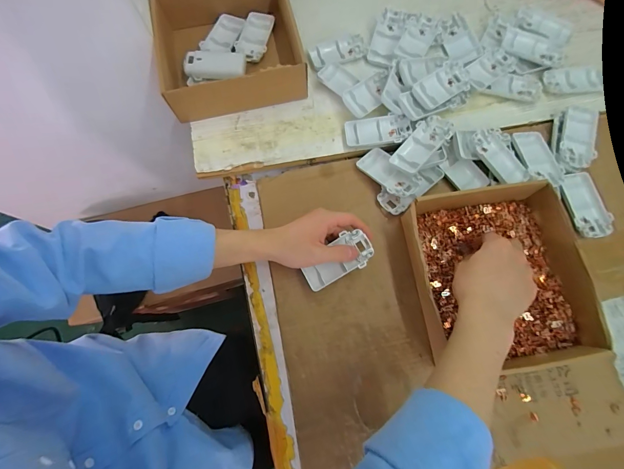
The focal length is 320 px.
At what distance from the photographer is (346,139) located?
0.470m

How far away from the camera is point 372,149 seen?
1.555 ft

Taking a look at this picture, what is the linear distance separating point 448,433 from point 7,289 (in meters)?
0.370

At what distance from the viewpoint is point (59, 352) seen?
1.379 ft

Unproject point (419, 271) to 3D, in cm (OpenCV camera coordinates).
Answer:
(12.7, 4.5, 37.5)

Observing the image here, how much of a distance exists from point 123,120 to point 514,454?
2.678ft

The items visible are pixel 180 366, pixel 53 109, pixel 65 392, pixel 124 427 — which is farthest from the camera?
pixel 53 109

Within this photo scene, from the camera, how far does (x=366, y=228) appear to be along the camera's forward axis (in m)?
0.421

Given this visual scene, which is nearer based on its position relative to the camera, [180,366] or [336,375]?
[336,375]

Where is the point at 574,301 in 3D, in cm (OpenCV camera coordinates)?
(31.7, 8.1, 38.4)

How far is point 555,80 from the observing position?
0.491 meters

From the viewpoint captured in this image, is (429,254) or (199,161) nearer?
(429,254)

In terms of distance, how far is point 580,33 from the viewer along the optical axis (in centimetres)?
52.6

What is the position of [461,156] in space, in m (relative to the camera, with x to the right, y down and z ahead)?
(0.213, -0.111, 0.451)

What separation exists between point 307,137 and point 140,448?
1.580 feet

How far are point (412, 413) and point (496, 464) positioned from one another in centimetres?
19.7

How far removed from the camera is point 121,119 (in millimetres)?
621

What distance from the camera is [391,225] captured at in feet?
1.497

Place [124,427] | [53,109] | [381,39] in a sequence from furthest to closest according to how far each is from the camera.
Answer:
[53,109] → [381,39] → [124,427]

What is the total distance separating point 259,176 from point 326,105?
0.153 meters

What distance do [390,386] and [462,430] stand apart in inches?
6.77

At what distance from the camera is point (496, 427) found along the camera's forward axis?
14.90 inches
